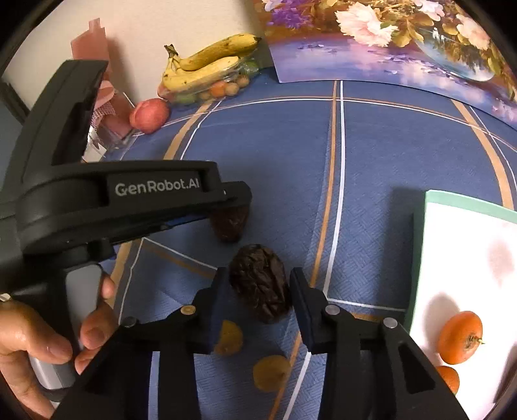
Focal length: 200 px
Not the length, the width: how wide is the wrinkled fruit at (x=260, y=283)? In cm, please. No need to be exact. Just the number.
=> 3
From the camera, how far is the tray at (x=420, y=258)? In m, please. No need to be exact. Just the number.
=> 0.08
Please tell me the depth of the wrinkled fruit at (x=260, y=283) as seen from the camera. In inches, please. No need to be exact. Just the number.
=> 4
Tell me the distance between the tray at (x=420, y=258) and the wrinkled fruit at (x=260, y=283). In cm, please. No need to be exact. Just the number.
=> 10
